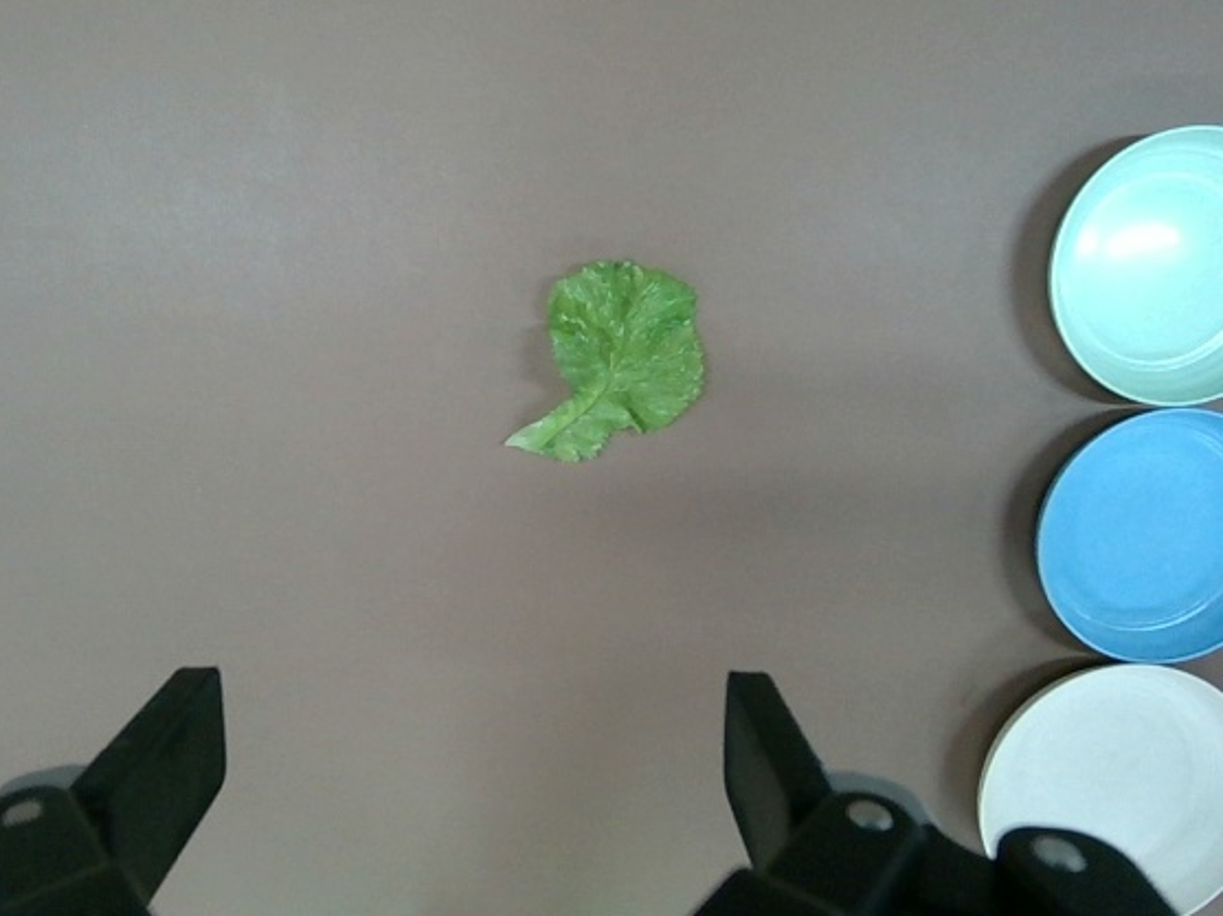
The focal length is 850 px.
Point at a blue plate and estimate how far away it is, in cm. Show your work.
Location: (1131, 510)
Opposite edges: (1129, 418), (1129, 660)
Size in the image = 660 - 418 = 242 px
Physical size ~ 19.2 cm
Distance = focal length * physical size / size in the image = 850 * 19.2 / 242 = 67.4 cm
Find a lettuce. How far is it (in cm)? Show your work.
Location: (631, 356)
Opposite edges: (591, 458), (648, 269)
Size in the image = sqrt((648 - 591)**2 + (458 - 269)**2) = 197 px
Physical size ~ 14.5 cm
Distance = focal length * physical size / size in the image = 850 * 14.5 / 197 = 62.6 cm
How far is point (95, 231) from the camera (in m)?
0.610
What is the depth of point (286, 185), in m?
0.608
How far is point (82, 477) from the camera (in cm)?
63.5
